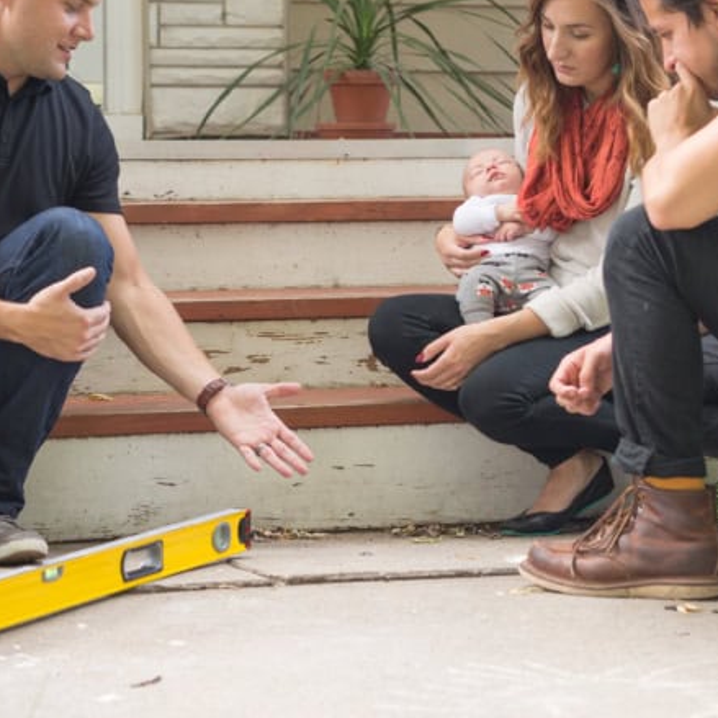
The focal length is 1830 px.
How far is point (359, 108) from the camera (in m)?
5.621
